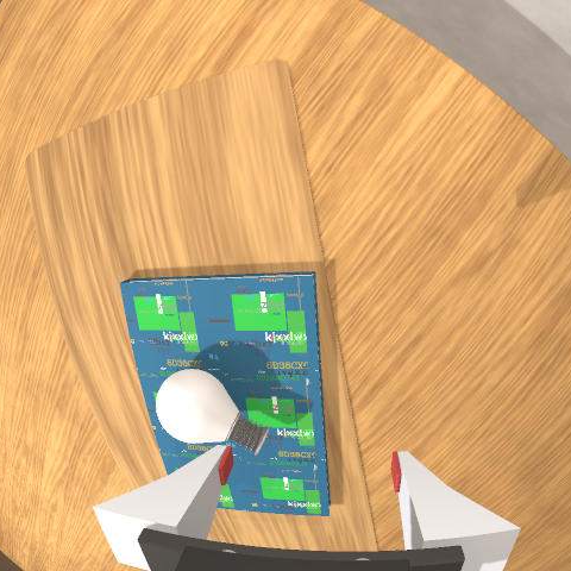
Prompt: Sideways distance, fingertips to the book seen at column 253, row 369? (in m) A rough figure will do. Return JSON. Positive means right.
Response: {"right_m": -0.06}

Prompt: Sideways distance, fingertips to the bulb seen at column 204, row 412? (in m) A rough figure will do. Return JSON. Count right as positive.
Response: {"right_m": -0.08}

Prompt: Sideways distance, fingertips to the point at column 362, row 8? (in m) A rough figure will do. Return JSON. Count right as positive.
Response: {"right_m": 0.03}

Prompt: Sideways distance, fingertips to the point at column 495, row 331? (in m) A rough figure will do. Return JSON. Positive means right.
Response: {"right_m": 0.13}

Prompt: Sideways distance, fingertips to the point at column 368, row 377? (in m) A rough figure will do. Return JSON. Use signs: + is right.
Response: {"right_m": 0.03}

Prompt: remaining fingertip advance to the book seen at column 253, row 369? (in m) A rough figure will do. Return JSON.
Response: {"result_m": 0.15}

